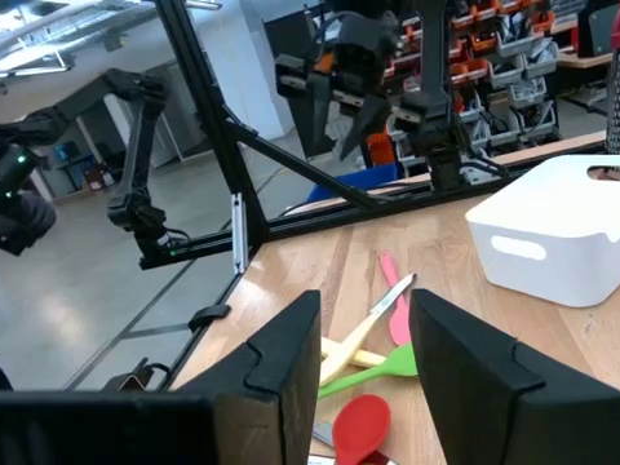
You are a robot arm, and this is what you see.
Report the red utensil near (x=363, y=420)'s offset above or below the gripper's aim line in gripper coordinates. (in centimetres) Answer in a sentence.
The gripper's vertical error to the red utensil near (x=363, y=420), expressed in its own frame, is 20.0 cm down.
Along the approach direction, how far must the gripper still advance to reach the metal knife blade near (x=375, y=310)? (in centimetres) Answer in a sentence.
The forward offset of the metal knife blade near (x=375, y=310) from the gripper's fingertips along the tool axis is 31.8 cm.
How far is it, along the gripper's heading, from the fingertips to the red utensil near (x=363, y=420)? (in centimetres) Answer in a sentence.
Along the tool axis, the red utensil near (x=363, y=420) sits beyond the tool tip by 16.3 cm.
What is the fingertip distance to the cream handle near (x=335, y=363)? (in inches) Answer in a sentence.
The distance from the fingertips to the cream handle near (x=335, y=363) is 11.7 in.
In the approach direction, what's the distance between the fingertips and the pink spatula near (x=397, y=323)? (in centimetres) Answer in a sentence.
The approach-axis offset between the TCP and the pink spatula near (x=397, y=323) is 29.3 cm.
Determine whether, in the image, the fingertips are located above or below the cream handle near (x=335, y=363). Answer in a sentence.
The fingertips appear above the cream handle near (x=335, y=363) in the image.
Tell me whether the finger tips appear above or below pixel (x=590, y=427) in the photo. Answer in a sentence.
The finger tips appear above pixel (x=590, y=427) in the photo.
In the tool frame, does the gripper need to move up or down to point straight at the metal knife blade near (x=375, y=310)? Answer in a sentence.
To aim directly at the metal knife blade near (x=375, y=310), the end effector must shift, in its own frame, down.
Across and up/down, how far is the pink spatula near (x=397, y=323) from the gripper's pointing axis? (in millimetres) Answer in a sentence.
To center the pink spatula near (x=397, y=323) on the tool axis, the gripper moves 68 mm to the right and 192 mm down.
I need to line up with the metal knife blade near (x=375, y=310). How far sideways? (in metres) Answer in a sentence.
With respect to the gripper tips, the lateral displacement of the metal knife blade near (x=375, y=310) is 0.047 m to the right.
